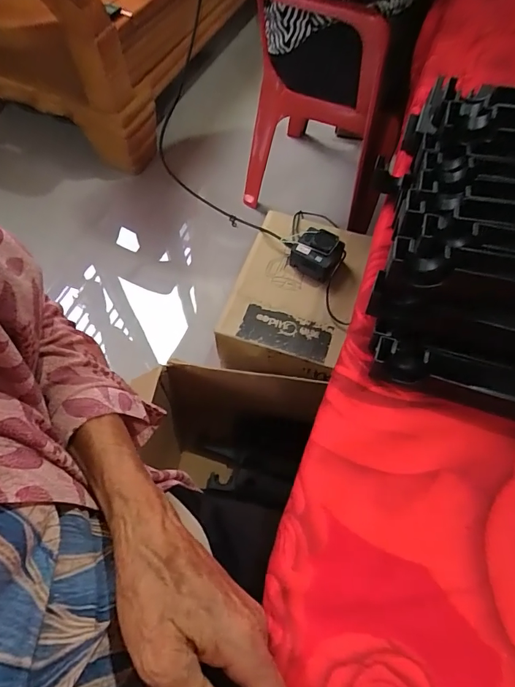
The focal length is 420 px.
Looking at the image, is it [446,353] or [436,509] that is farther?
[446,353]

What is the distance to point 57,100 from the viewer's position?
1115 millimetres

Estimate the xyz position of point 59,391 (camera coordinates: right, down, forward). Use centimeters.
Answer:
(-14.2, 3.4, 30.2)

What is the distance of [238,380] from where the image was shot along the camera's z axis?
695 millimetres

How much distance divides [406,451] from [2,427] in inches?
10.46

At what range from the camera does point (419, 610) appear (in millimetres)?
262

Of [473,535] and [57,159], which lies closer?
[473,535]

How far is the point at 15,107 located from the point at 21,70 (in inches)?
5.73

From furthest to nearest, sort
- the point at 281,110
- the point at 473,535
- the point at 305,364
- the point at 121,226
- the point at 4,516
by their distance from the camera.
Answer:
the point at 121,226
the point at 281,110
the point at 305,364
the point at 473,535
the point at 4,516

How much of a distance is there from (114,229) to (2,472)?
5.001 feet

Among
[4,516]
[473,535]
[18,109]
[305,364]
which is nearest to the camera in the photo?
[4,516]

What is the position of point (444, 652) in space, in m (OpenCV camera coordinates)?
(0.112, 0.185, 0.252)

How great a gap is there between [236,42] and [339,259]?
6.782ft

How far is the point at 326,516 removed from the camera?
0.30m

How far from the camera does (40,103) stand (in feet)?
3.81

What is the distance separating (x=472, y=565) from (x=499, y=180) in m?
0.30

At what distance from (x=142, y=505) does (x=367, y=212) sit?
32.39 inches

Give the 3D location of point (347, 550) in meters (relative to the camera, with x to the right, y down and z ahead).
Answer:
(0.061, 0.140, 0.284)

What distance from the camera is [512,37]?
2.247 ft

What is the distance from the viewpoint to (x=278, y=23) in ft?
2.89

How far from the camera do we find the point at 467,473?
1.016 feet

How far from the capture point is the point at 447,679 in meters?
0.24

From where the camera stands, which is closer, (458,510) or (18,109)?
(458,510)
